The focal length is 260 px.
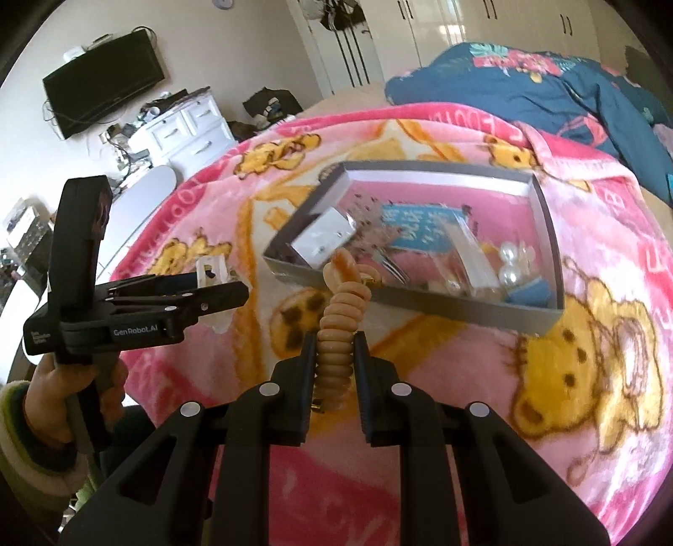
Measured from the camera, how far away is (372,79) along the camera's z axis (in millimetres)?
2467

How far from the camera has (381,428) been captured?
63mm

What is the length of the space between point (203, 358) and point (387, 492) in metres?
0.22

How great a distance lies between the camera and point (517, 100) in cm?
32.9

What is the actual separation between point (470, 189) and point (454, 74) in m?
0.38

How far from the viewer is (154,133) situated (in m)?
0.95

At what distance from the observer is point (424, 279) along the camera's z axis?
0.798ft

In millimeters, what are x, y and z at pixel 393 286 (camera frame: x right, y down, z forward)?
(49, 8, 210)

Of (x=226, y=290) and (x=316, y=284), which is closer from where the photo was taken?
(x=226, y=290)

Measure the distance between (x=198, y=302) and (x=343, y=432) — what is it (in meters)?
0.14

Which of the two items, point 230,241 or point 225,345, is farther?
point 230,241

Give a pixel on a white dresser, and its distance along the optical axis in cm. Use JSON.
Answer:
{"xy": [185, 130], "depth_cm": 112.3}

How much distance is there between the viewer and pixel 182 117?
3.525 feet

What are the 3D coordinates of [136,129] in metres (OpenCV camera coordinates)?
(-1.145, -0.846, 0.972)

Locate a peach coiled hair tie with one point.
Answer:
(339,332)

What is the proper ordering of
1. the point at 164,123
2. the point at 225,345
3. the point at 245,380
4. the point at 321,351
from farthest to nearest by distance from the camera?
the point at 164,123
the point at 225,345
the point at 245,380
the point at 321,351

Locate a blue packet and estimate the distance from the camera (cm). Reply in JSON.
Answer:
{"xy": [421, 229], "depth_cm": 28.8}

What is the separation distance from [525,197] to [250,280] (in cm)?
39.5

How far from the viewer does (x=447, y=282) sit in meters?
0.23

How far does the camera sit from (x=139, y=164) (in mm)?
985
